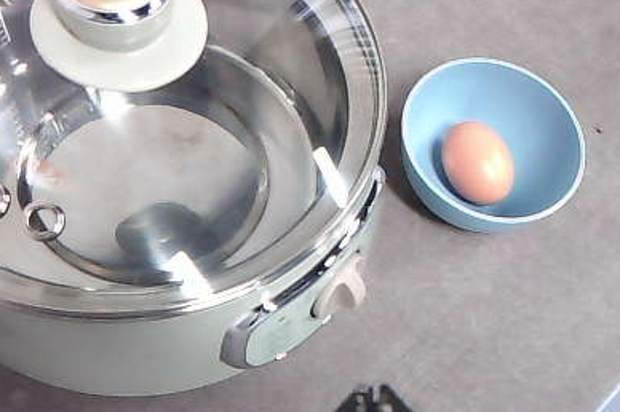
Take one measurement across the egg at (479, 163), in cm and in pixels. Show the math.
Actual size ≈ 4.6 cm
Opposite edges: (443, 163), (513, 163)
Apparent size = 513 - 443 = 70 px
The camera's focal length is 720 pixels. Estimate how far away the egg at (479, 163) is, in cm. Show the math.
Depth = focal length · actual size / apparent size = 720 · 4.6 / 70 = 47.3 cm
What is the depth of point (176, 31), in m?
0.31
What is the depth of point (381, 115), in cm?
35.7
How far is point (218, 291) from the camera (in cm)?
30.0
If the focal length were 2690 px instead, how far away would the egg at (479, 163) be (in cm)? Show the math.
Depth = focal length · actual size / apparent size = 2690 · 4.6 / 70 = 176.8 cm
